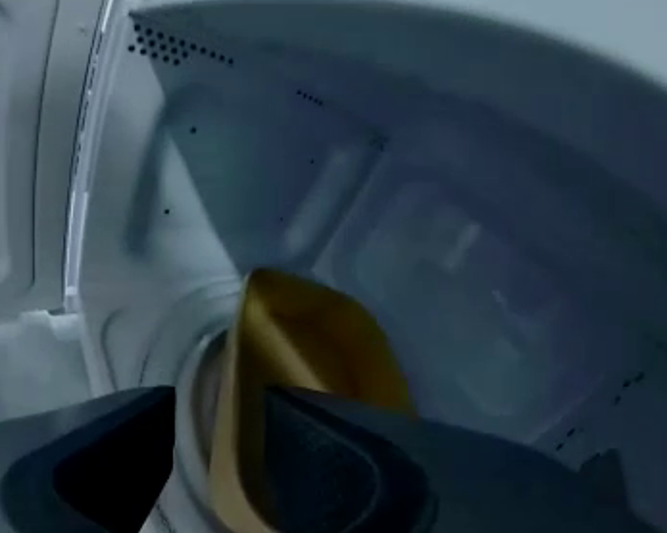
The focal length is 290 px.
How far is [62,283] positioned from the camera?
0.142 m

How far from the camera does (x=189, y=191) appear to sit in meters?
0.178

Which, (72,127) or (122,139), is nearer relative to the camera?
(72,127)

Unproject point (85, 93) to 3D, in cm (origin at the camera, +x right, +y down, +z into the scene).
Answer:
(-11.2, -8.6, 9.0)

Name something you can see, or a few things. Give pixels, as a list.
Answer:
- yellow-brown container (310,333)

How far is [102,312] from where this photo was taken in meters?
0.159

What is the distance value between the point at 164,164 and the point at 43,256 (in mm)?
103

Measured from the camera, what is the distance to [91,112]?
98mm

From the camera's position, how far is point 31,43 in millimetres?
58

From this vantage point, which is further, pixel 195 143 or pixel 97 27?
pixel 195 143

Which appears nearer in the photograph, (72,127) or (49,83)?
(49,83)

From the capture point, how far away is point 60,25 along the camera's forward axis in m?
0.063

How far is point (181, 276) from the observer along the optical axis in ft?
0.692

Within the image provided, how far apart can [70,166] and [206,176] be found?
0.090 metres

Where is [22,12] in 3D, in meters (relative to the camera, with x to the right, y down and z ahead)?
(-0.116, -0.109, 0.046)

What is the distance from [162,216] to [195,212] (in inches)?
1.03

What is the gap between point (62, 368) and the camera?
133mm

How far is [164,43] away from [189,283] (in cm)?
17.5
